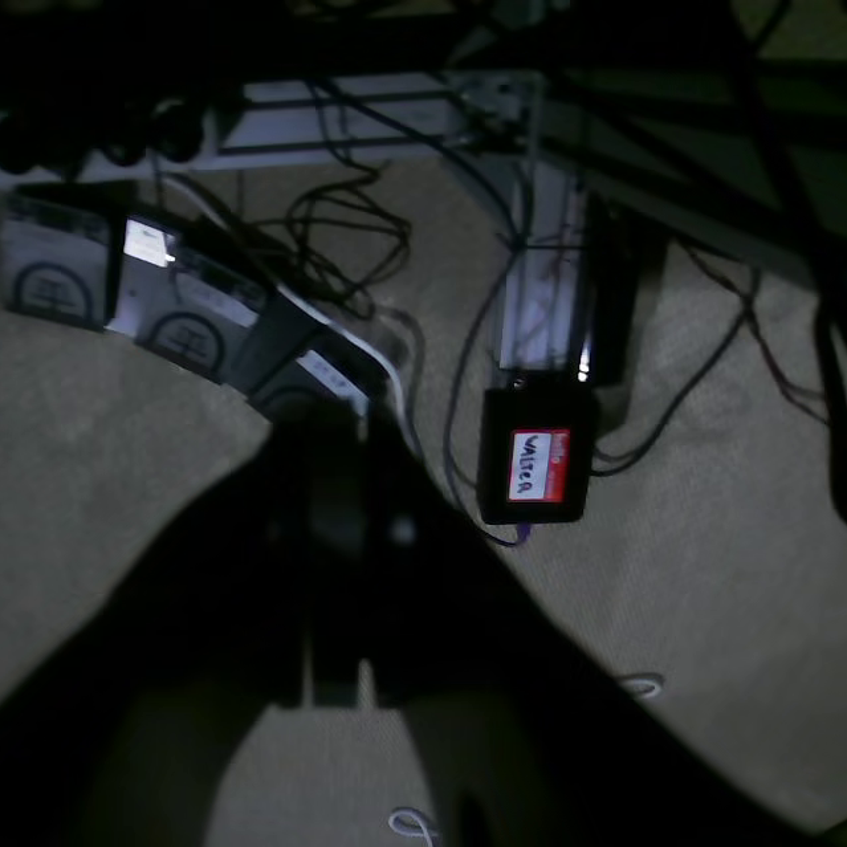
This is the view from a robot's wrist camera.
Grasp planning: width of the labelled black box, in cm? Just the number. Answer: 9.5
